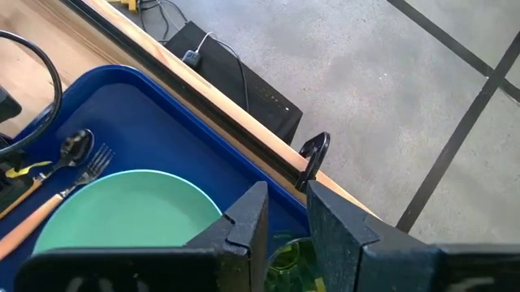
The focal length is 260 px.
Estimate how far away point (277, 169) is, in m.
0.405
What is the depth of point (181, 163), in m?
0.398
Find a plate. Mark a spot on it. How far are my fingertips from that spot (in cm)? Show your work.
Where the fingertips would meet: at (290, 191), depth ≈ 10.9 cm
Plate: at (141, 208), depth ≈ 37.3 cm
Ahead = object depth − fingertip depth = 37.3 − 10.9 = 26.4 cm
Right of the fingertips ≈ -18.5 cm
Down from the fingertips ≈ 6.9 cm
Straight-line distance = √(ahead² + right² + down²) = √(26.4² + (-18.5)² + 6.9²) = 33.0 cm
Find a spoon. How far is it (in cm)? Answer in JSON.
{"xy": [76, 145], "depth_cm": 36.0}
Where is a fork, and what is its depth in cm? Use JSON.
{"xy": [15, 238], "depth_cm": 33.0}
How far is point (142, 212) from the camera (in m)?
0.374
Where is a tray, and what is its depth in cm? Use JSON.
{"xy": [159, 139], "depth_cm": 39.9}
